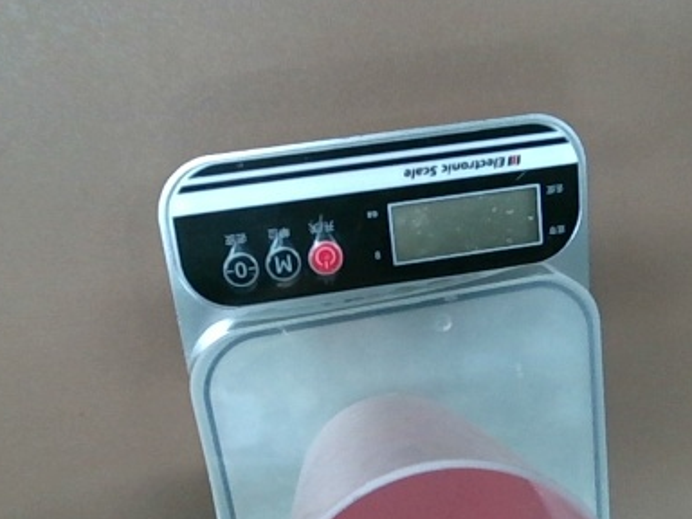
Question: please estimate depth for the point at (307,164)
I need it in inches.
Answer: Looks like 9.1 inches.

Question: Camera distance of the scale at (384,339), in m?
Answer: Around 0.239 meters.

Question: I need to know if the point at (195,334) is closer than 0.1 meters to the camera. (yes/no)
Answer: no

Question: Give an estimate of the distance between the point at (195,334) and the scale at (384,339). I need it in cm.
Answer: Somewhere around 6.5 centimeters.

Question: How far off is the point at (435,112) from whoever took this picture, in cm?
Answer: I'd say 25.8 centimeters.

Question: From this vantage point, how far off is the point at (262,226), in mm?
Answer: 231 millimeters, roughly.

